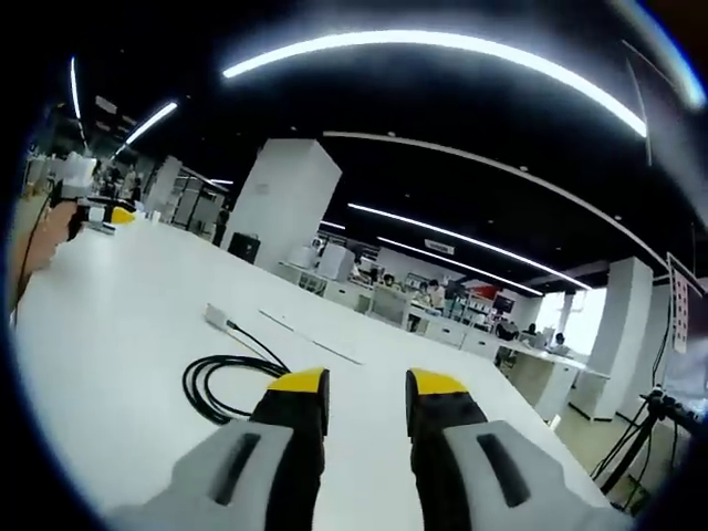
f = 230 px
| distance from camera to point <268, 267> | 2.99 meters |
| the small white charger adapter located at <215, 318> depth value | 0.35 meters |
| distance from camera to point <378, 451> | 0.20 meters |
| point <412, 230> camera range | 4.87 meters |
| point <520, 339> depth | 2.96 meters |
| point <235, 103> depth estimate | 2.50 meters |
